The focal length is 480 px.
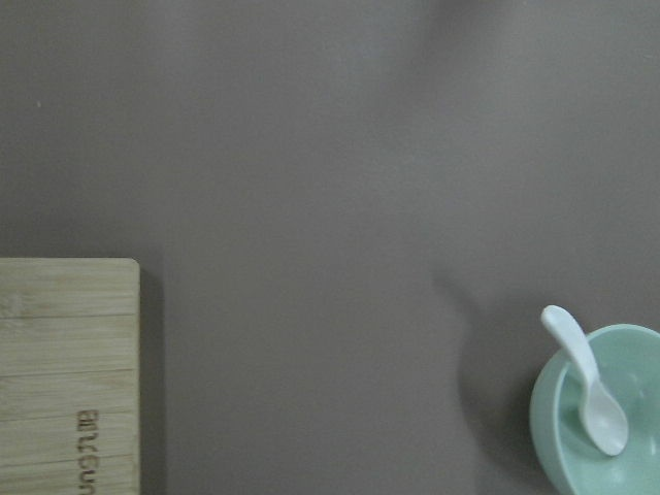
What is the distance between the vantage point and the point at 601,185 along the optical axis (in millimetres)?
417

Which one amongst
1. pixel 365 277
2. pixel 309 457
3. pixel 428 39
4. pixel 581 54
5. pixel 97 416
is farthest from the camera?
pixel 581 54

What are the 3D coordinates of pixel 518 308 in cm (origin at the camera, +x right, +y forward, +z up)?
(14.2, 36.3, -4.4)

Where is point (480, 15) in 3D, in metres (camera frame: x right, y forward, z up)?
(0.134, 0.429, 0.210)

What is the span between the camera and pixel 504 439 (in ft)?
1.09

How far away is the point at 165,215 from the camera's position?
1.021ft

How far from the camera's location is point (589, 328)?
376mm

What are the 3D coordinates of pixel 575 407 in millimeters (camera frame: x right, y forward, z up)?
(172, 336, -111)

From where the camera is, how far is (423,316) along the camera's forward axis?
34.1 centimetres

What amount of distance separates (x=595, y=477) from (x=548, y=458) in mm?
75

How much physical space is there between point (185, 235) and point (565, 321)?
241mm

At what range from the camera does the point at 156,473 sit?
0.895ft

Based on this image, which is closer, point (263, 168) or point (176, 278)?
point (176, 278)

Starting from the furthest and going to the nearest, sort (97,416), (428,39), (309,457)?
(428,39) > (309,457) > (97,416)

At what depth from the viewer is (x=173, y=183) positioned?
0.32m

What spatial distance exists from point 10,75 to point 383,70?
0.860ft

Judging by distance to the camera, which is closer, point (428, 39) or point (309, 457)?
point (309, 457)

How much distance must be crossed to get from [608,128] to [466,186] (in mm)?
169

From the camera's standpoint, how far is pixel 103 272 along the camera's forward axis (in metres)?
0.28

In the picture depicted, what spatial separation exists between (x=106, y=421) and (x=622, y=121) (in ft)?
1.58

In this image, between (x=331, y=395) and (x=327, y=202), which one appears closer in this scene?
(x=331, y=395)

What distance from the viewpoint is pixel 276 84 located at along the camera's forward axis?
357 mm

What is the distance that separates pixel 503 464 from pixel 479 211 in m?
0.18
